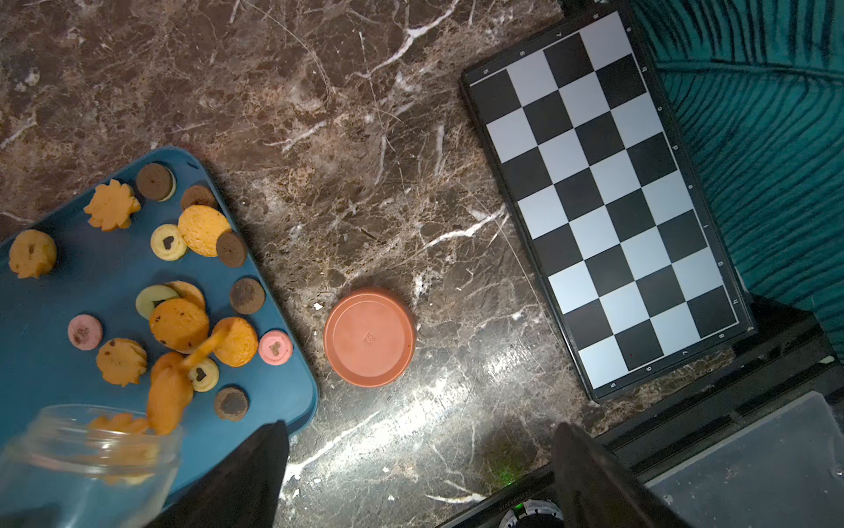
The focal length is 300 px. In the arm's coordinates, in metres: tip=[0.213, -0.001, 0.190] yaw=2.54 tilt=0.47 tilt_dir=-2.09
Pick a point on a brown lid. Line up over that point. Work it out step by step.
Brown lid: pixel (369, 338)
Where the gripper would land: (427, 331)
Error right in the picture ≈ -0.050 m
Error up in the picture ≈ -0.004 m
Picture right, in the arm's axes = (cos(yaw), sin(yaw)) = (cos(2.54), sin(2.54)) = (-0.824, 0.566)
Picture up, in the arm's axes = (-sin(yaw), cos(yaw)) = (-0.566, -0.824)
Move = error right · picture right + error up · picture up = -0.050 · (-0.824, 0.566) + (-0.004) · (-0.566, -0.824) = (0.043, -0.025) m
Goal = tip + move = (0.213, -0.001) + (0.043, -0.025) = (0.256, -0.026) m
Length of the move = √(0.043² + (-0.025)²) = 0.050 m
Lined up to begin with (within 0.02 m)? 0.050 ≥ 0.02, so no
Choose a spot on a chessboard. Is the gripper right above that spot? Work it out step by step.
Chessboard: pixel (607, 205)
Where the gripper would land: (427, 331)
Error right in the picture ≈ 0.146 m
Error up in the picture ≈ 0.102 m
Picture right, in the arm's axes = (cos(yaw), sin(yaw)) = (cos(2.54), sin(2.54)) = (-0.824, 0.566)
Picture up, in the arm's axes = (-sin(yaw), cos(yaw)) = (-0.566, -0.824)
Move = error right · picture right + error up · picture up = 0.146 · (-0.824, 0.566) + 0.102 · (-0.566, -0.824) = (-0.178, -0.001) m
Goal = tip + move = (0.213, -0.001) + (-0.178, -0.001) = (0.035, -0.002) m
Length of the move = √((-0.178)² + (-0.001)²) = 0.178 m
Lined up (within 0.02 m)? 0.178 ≥ 0.02, so no
